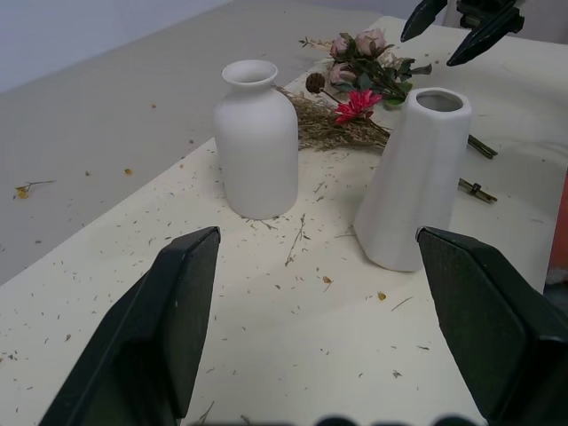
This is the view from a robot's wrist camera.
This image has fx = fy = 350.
the spot at (x=310, y=170) distance to camera (cm): 38.9
farther from lens, the spot at (x=131, y=121) or the spot at (x=361, y=251): spot at (x=131, y=121)
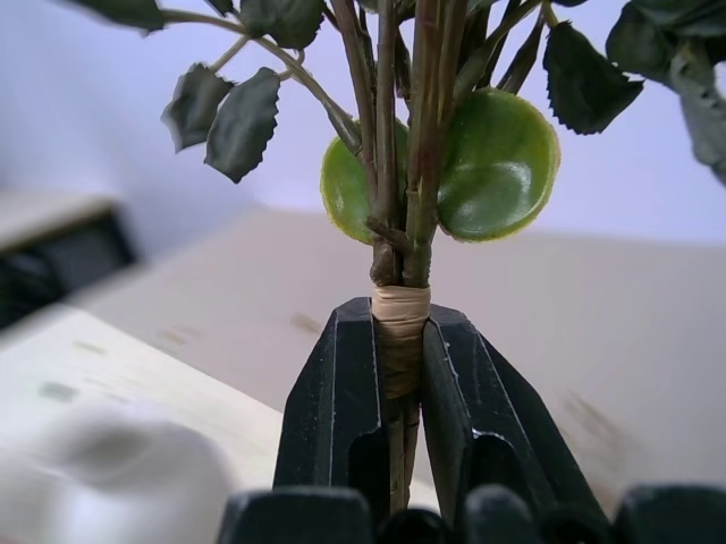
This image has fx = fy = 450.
the spot at (x=184, y=94) distance to camera (cm): 10.7
farther from lens, the spot at (x=176, y=398) or the spot at (x=372, y=76): spot at (x=176, y=398)
